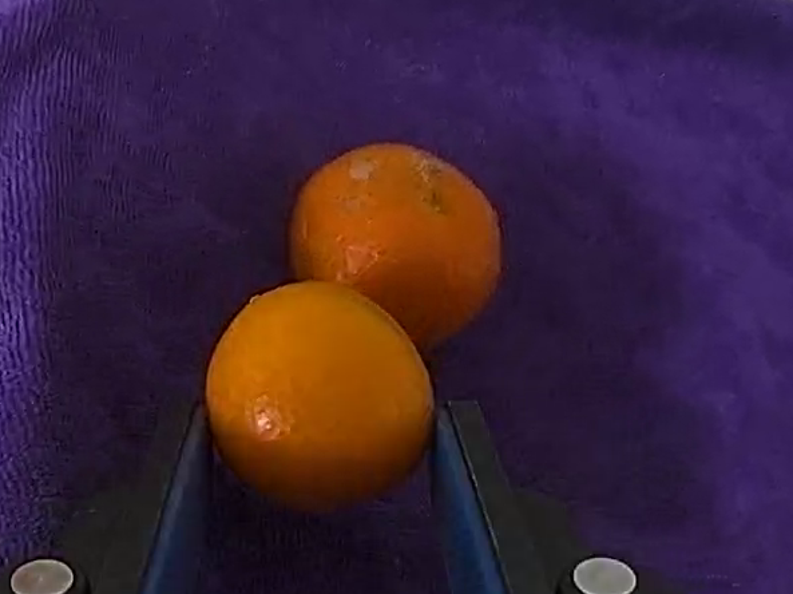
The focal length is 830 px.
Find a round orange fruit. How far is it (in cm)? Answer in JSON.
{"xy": [321, 406], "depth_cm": 10.7}
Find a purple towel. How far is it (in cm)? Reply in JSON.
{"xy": [693, 357], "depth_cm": 19.0}
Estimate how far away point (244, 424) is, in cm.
10.8
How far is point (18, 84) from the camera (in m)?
0.133
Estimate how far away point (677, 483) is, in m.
0.170
